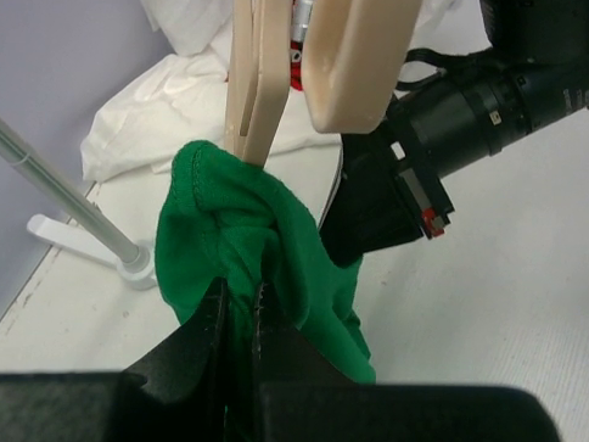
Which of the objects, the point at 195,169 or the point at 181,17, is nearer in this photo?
the point at 195,169

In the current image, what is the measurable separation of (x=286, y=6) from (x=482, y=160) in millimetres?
536

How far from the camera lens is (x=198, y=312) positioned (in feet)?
0.366

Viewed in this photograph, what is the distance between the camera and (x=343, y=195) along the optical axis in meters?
0.302

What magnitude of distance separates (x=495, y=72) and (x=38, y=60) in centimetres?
54.8

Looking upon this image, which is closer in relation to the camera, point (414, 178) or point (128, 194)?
point (414, 178)

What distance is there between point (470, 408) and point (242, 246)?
100 mm

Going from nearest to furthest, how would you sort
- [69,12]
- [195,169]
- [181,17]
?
[195,169] < [69,12] < [181,17]

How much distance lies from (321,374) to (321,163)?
0.559 m

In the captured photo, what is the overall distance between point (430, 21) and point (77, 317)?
55.6cm

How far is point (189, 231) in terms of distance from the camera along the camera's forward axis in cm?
14.0

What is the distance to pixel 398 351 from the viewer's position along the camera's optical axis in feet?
1.676

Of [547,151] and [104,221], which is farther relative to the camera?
[547,151]

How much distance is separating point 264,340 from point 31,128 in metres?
0.628

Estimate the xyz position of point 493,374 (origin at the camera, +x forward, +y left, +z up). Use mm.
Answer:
(486, -201, -155)

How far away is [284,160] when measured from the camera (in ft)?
2.098

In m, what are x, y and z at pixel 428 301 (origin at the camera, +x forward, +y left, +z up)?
(0.528, -0.147, -0.089)

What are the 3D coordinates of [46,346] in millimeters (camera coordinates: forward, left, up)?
(579, 315, -159)

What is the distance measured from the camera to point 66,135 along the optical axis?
2.143 ft

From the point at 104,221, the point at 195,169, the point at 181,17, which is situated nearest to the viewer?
the point at 195,169

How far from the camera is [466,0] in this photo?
0.708 meters

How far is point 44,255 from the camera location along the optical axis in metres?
0.641

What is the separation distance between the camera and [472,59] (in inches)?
10.80
